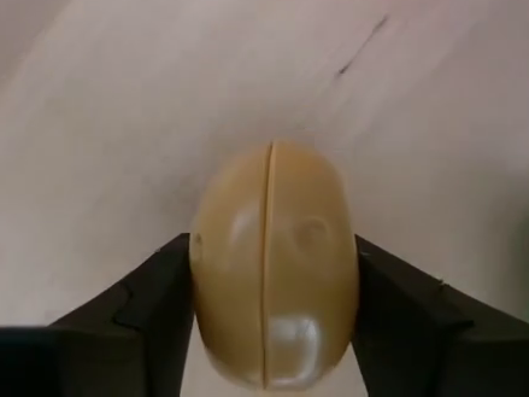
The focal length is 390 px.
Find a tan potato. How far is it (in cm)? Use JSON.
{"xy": [272, 254], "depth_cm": 7.1}
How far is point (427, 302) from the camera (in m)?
0.067
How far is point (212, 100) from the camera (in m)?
0.104
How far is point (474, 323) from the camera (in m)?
0.060
